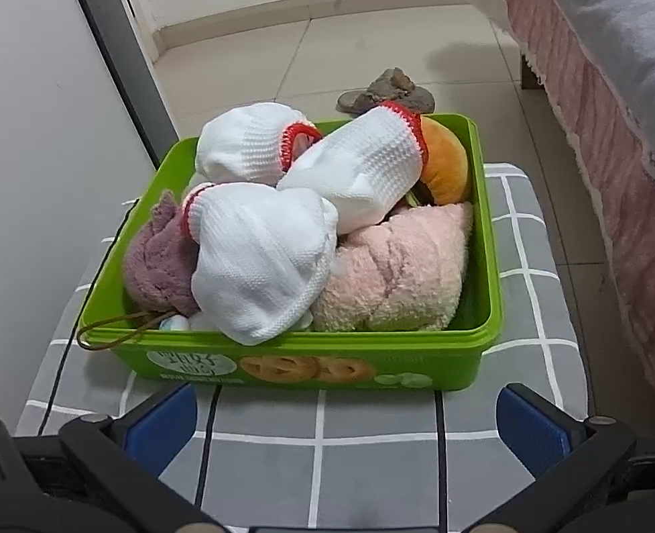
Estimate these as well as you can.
In this picture, how far from the camera is pixel (165, 245)? [cm]
29.3 cm
What's the straight distance from pixel (494, 101) over to pixel (56, 347)? [cm]
99.9 cm
So how far away from us is pixel (25, 187) in this picture? [cm]
48.8 cm
Is pixel (56, 347) farther from the camera than pixel (247, 504), or is it the other way around?
pixel (56, 347)
Which lies at the greater depth: pixel (477, 1) or pixel (546, 495)?
pixel (477, 1)
